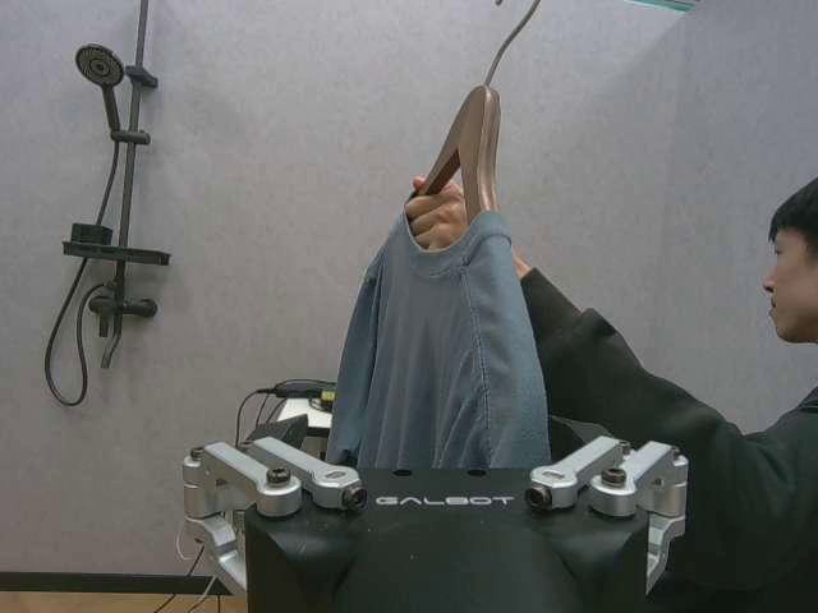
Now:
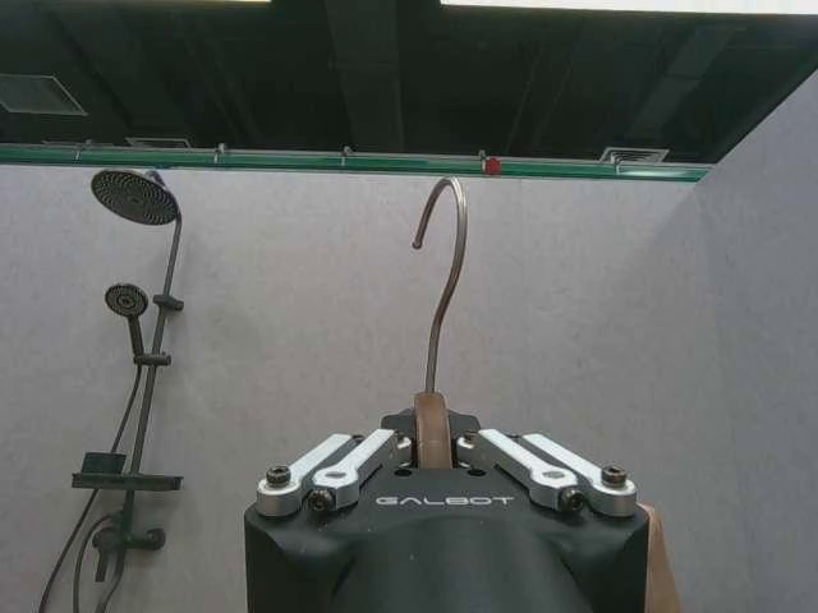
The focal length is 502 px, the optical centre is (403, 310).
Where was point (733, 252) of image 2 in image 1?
[703, 86]
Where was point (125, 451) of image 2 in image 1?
[111, 225]
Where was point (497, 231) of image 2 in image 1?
[487, 39]
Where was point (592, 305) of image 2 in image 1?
[565, 127]
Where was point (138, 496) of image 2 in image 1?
[129, 267]
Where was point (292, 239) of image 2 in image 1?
[274, 20]
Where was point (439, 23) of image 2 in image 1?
out of view
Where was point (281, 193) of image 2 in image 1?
out of view
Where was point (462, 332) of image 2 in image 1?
[441, 140]
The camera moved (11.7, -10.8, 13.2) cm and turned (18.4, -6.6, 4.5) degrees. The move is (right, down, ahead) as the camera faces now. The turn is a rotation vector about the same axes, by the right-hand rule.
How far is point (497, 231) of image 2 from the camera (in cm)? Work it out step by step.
Same point in image 1: (487, 39)
Lens distortion: small
Without the rotation = (487, 39) rotated by (-18.4, 6.6, -4.5) degrees = (522, 211)
Disparity in x = 522 − 497 = 25 px
Pixels from centre = 522 − 403 = 119 px
Depth = (focal length × move right − pixels from centre × move ahead) / disparity = (502 × 11.7 − 119 × 13.2) / 25 = (5873.4 − 1570.8) / 25 = 4302.6 / 25 = 172.1 cm
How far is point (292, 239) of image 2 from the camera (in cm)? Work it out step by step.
Same point in image 1: (274, 20)
Lens distortion: small
Without the rotation = (274, 20) rotated by (-18.4, 6.6, -4.5) degrees = (332, 218)
Disparity in x = 332 − 292 = 40 px
Pixels from centre = 332 − 403 = -71 px
Depth = (focal length × move right − pixels from centre × move ahead) / disparity = (502 × 11.7 − (-71) × 13.2) / 40 = (5873.4 − (-937.2)) / 40 = 6810.6 / 40 = 170.3 cm
